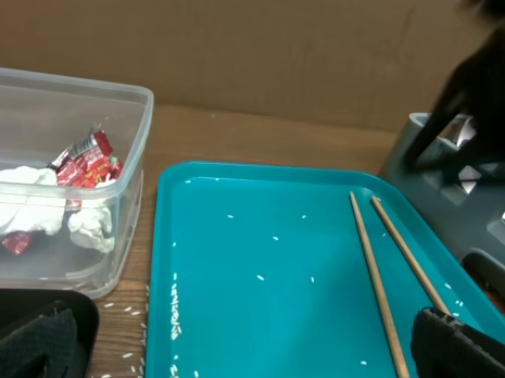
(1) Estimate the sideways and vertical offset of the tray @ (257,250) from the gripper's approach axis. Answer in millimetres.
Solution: Right 12 millimetres, down 125 millimetres
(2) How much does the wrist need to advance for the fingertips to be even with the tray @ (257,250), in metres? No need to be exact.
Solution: Approx. 0.21 metres
